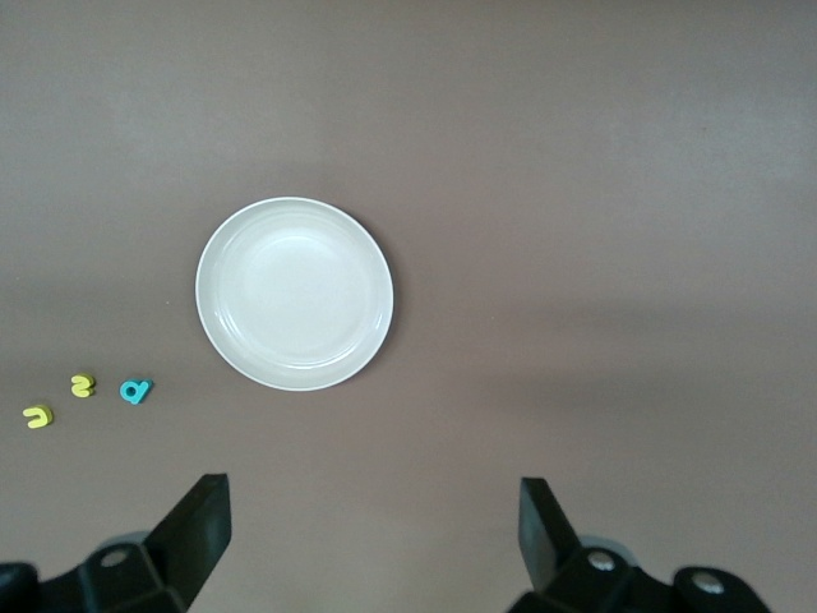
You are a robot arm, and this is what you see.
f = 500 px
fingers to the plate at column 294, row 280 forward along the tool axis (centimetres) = 35.6
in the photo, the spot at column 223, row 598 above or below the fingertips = below
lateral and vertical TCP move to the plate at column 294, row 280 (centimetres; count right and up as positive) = (-10.7, +4.8)
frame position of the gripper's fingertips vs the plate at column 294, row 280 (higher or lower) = lower
